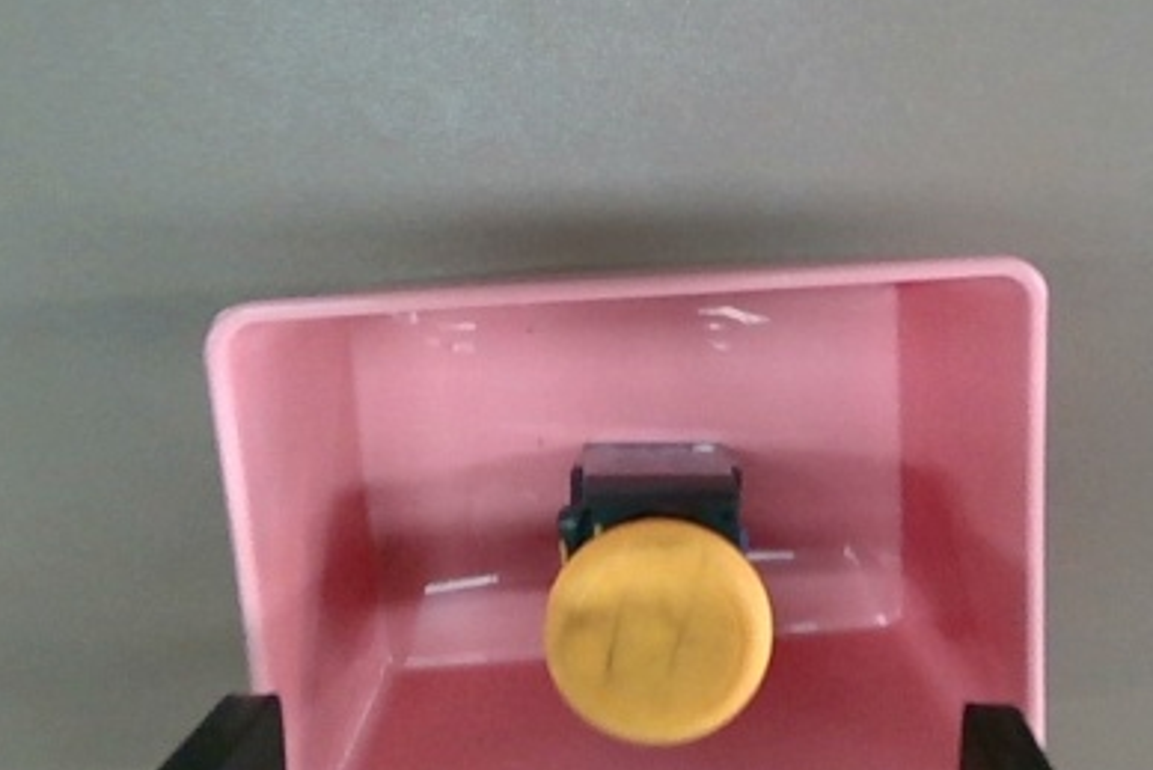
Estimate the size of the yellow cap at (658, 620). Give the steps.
Actual span ≈ 3.8 cm
Edges: (658, 518), (658, 744)
Span in pixels = 744 − 518 = 226 px
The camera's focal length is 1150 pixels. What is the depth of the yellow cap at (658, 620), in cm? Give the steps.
Distance from the camera = focal length × actual span ÷ span in pixels = 1150 × 3.8 ÷ 226 = 19.3 cm
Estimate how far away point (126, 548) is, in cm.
26.2
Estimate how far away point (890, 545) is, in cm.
28.4
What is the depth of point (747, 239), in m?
0.267
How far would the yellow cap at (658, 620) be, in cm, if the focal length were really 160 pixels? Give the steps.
Distance from the camera = focal length × actual span ÷ span in pixels = 160 × 3.8 ÷ 226 = 2.7 cm
